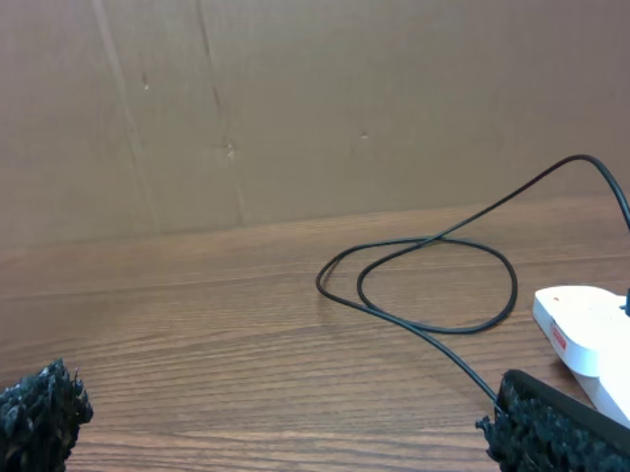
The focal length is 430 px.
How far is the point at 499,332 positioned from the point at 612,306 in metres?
0.090

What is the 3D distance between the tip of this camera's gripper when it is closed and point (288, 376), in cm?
27.9

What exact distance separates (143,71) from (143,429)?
45.8 centimetres

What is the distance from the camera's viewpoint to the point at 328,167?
60.7 centimetres

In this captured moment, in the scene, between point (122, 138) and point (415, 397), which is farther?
point (122, 138)

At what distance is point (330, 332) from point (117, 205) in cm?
43.0

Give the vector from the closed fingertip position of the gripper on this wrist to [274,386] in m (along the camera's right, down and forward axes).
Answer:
(-0.028, 0.090, 0.257)

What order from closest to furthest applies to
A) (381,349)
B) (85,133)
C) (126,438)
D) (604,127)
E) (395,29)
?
(126,438) < (381,349) < (395,29) < (604,127) < (85,133)

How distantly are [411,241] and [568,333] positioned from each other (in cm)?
25.8

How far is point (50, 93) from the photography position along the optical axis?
1.917ft

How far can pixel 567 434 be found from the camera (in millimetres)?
74

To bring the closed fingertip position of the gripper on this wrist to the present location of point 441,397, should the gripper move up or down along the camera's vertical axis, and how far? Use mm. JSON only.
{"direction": "down", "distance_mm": 85}

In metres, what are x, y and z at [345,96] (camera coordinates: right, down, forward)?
(0.040, -0.186, 0.567)

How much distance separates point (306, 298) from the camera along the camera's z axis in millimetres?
461

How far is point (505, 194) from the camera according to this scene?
60.9cm

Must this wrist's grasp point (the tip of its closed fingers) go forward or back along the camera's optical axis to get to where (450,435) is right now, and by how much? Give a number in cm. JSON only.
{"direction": "forward", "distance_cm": 19.5}

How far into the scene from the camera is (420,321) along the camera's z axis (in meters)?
0.400

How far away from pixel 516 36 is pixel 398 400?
0.458m

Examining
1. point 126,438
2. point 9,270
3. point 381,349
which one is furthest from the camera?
point 9,270

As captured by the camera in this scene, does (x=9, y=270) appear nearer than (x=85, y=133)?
No

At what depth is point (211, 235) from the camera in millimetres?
650

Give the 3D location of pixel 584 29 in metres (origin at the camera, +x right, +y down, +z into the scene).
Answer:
(0.321, -0.247, 0.521)

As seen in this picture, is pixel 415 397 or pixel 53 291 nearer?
pixel 415 397

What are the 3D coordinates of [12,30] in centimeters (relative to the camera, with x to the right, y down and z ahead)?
(-41.3, -28.1, 55.2)

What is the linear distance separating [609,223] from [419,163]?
234 mm

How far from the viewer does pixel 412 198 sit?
619 mm

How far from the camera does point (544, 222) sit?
0.540 metres
